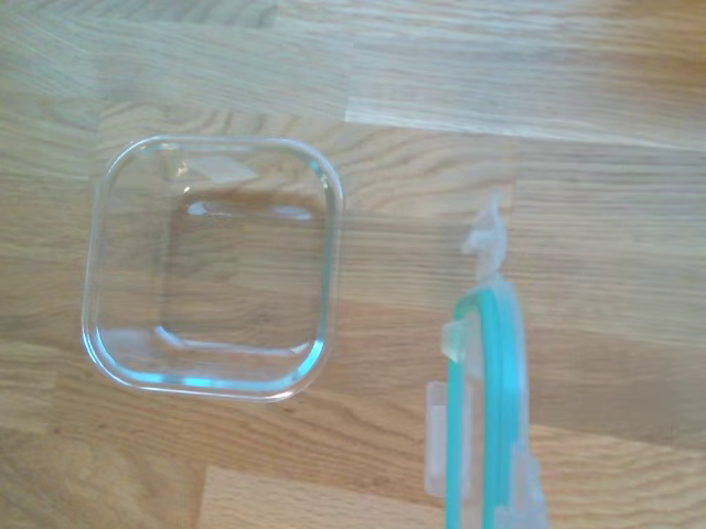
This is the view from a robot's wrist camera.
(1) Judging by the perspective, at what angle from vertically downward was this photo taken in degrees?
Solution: 11°
